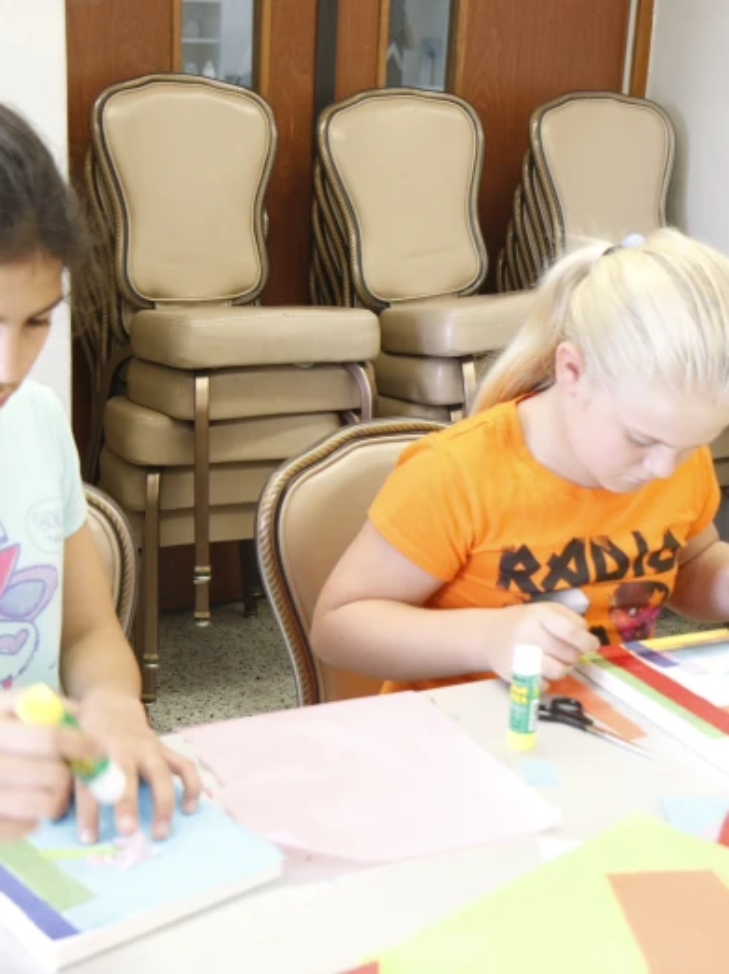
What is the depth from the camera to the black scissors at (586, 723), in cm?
109.0
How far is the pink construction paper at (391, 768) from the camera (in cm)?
96.2
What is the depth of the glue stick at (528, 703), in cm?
103.4
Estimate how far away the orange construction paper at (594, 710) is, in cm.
111.9
